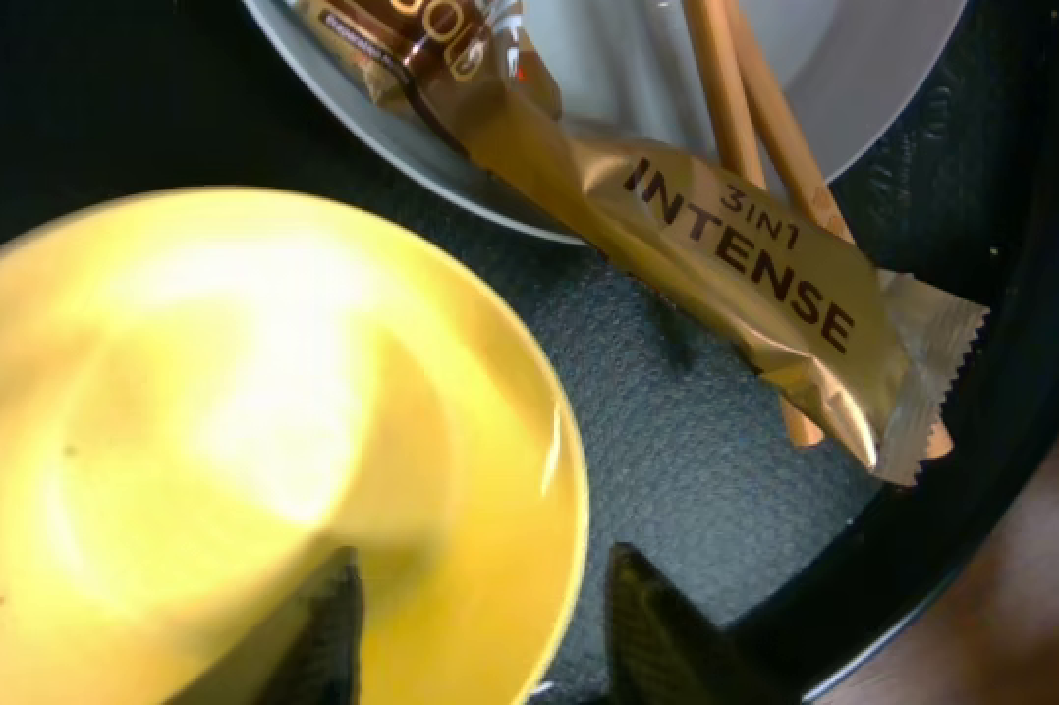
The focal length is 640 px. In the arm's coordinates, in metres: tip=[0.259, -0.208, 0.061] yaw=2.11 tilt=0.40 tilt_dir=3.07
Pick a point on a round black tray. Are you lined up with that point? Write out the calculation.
Round black tray: at (16, 116)
Where the gripper would land: (427, 465)
Gap right in the picture ≈ -0.083 m
Gap up in the picture ≈ 0.077 m
Picture right, in the arm's axes = (cos(yaw), sin(yaw)) = (cos(2.11), sin(2.11)) = (-0.513, 0.858)
Picture up, in the arm's axes = (-sin(yaw), cos(yaw)) = (-0.858, -0.513)
Move = gap right × picture right + gap up × picture up = -0.083 × (-0.513, 0.858) + 0.077 × (-0.858, -0.513) = (-0.023, -0.111) m
Goal = tip + move = (0.259, -0.208) + (-0.023, -0.111) = (0.236, -0.319) m
Distance to move = √((-0.023)² + (-0.111)²) = 0.113 m
Lined up (within 0.02 m)? 0.113 ≥ 0.02, so no
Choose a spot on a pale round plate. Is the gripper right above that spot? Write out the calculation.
Pale round plate: at (645, 57)
Where the gripper would land: (427, 465)
Gap right in the picture ≈ 0.055 m
Gap up in the picture ≈ 0.099 m
Picture right, in the arm's axes = (cos(yaw), sin(yaw)) = (cos(2.11), sin(2.11)) = (-0.513, 0.858)
Picture up, in the arm's axes = (-sin(yaw), cos(yaw)) = (-0.858, -0.513)
Move = gap right × picture right + gap up × picture up = 0.055 × (-0.513, 0.858) + 0.099 × (-0.858, -0.513) = (-0.113, -0.004) m
Goal = tip + move = (0.259, -0.208) + (-0.113, -0.004) = (0.146, -0.212) m
Distance to move = √((-0.113)² + (-0.004)²) = 0.113 m
Lined up (within 0.02 m)? 0.113 ≥ 0.02, so no
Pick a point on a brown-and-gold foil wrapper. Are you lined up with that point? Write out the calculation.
Brown-and-gold foil wrapper: at (724, 264)
Where the gripper would land: (427, 465)
Gap right in the picture ≈ 0.049 m
Gap up in the picture ≈ 0.047 m
Picture right, in the arm's axes = (cos(yaw), sin(yaw)) = (cos(2.11), sin(2.11)) = (-0.513, 0.858)
Picture up, in the arm's axes = (-sin(yaw), cos(yaw)) = (-0.858, -0.513)
Move = gap right × picture right + gap up × picture up = 0.049 × (-0.513, 0.858) + 0.047 × (-0.858, -0.513) = (-0.065, 0.018) m
Goal = tip + move = (0.259, -0.208) + (-0.065, 0.018) = (0.194, -0.190) m
Distance to move = √((-0.065)² + 0.018²) = 0.067 m
Lined up (within 0.02 m)? 0.067 ≥ 0.02, so no
